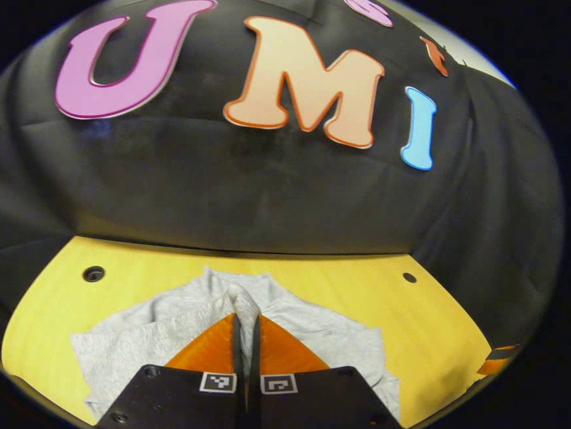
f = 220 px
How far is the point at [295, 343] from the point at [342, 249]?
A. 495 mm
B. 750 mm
A
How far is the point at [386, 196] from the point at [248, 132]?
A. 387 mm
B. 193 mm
A
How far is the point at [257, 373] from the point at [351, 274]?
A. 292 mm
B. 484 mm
B
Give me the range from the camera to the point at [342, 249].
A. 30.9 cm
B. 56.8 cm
B
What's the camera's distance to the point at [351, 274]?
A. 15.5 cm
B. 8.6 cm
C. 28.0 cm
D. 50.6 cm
D
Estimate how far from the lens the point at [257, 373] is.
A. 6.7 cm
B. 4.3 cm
A
